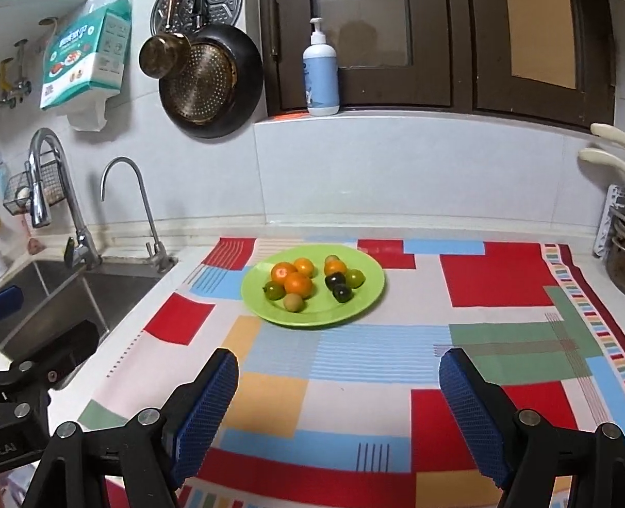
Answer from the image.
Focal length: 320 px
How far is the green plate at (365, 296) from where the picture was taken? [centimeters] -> 43.5 cm
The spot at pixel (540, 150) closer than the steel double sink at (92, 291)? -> Yes
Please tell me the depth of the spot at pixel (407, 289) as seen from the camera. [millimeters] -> 466 mm
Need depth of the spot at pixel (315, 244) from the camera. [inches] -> 22.9 in
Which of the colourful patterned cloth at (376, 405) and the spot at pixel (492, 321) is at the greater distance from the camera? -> The spot at pixel (492, 321)
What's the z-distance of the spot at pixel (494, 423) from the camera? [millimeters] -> 65 mm
